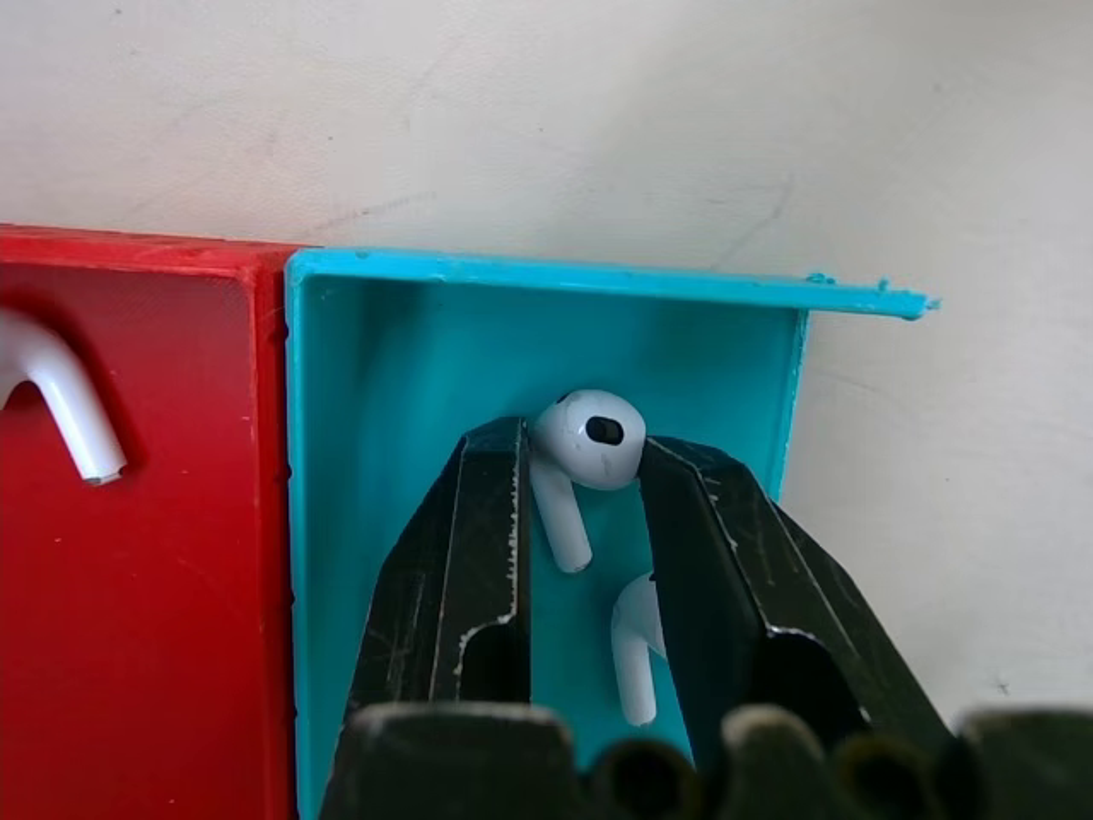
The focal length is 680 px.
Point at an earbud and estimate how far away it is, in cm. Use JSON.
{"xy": [590, 434], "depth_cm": 9.4}
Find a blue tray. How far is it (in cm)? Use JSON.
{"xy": [415, 349], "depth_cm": 10.2}
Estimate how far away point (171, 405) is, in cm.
9.7
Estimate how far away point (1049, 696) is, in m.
0.13
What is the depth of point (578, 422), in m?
0.10
